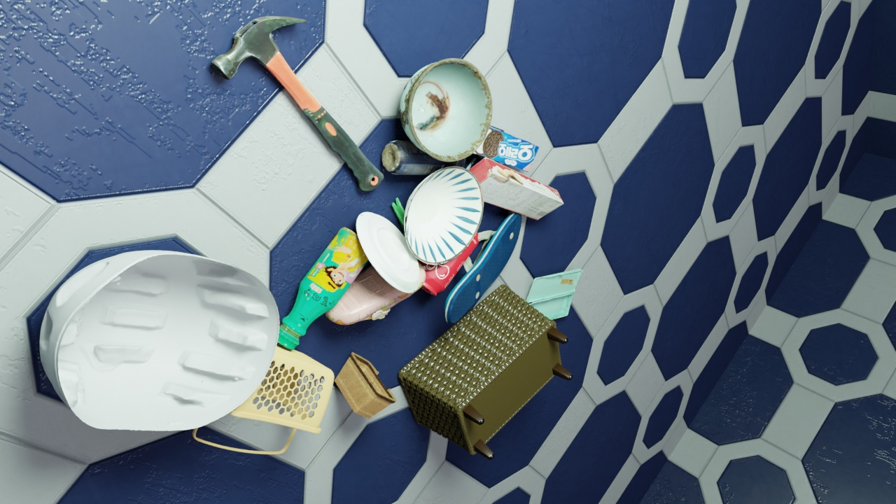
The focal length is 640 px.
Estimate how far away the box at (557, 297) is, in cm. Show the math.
Edges: (567, 270), (551, 320)
True size ≈ 12.6 cm
Size in pixels = sqrt((567 - 551)^2 + (320 - 270)^2) = 52 px
Depth = focal length * true size / size in pixels = 640 * 12.6 / 52 = 155.1 cm
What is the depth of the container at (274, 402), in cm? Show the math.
Edges: (227, 450), (317, 361)
True size ≈ 19.7 cm
Size in pixels = sqrt((317 - 227)^2 + (450 - 361)^2) = 127 px
Depth = focal length * true size / size in pixels = 640 * 19.7 / 127 = 99.3 cm
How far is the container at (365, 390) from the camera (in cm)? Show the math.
Edges: (351, 352), (387, 406)
True size ≈ 11.8 cm
Size in pixels = sqrt((387 - 351)^2 + (406 - 352)^2) = 65 px
Depth = focal length * true size / size in pixels = 640 * 11.8 / 65 = 116.2 cm
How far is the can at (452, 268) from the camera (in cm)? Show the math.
Edges: (477, 233), (424, 290)
True size ≈ 14.8 cm
Size in pixels = sqrt((477 - 424)^2 + (290 - 233)^2) = 78 px
Depth = focal length * true size / size in pixels = 640 * 14.8 / 78 = 121.4 cm
